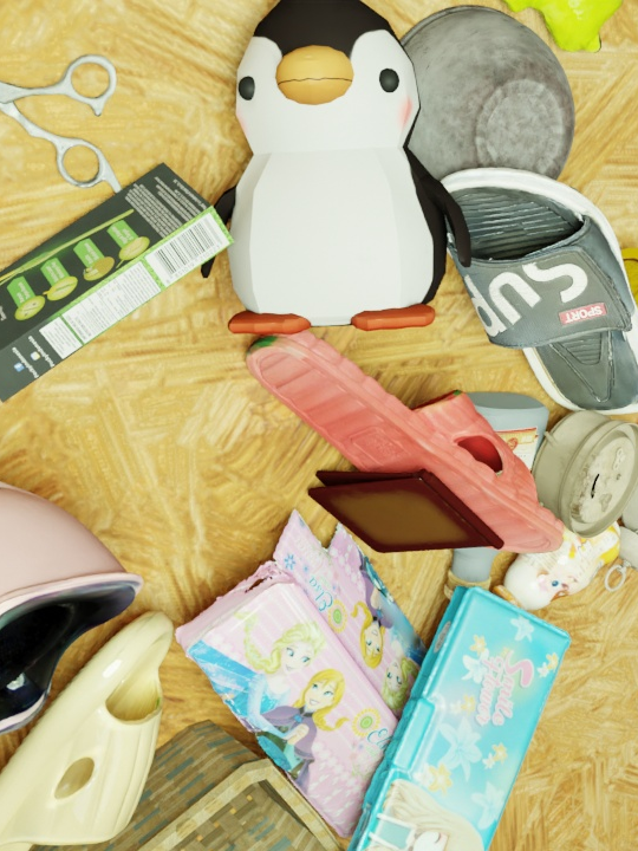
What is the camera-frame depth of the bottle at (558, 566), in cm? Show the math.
Edges: (495, 592), (619, 526)
True size across the view ≈ 11.1 cm
Size in the image = √((619 − 495)² + (592 − 526)²) = 140 px
Focal length ≈ 1080 px
Depth = focal length × true size / size in the image = 1080 × 11.1 / 140 = 85.6 cm
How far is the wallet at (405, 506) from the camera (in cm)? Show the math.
Edges: (308, 493), (502, 547)
True size across the view ≈ 13.8 cm
Size in the image = √((502 − 308)² + (547 − 493)²) = 201 px
Depth = focal length × true size / size in the image = 1080 × 13.8 / 201 = 74.1 cm
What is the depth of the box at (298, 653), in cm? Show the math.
Edges: (176, 630), (354, 829)
True size across the view ≈ 18.8 cm
Size in the image = √((354 − 176)² + (829 − 630)²) = 267 px
Depth = focal length × true size / size in the image = 1080 × 18.8 / 267 = 76.0 cm
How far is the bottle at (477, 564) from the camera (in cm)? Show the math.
Edges: (508, 392), (487, 587)
True size across the view ≈ 14.8 cm
Size in the image = √((508 − 487)² + (587 − 392)²) = 196 px
Depth = focal length × true size / size in the image = 1080 × 14.8 / 196 = 81.6 cm
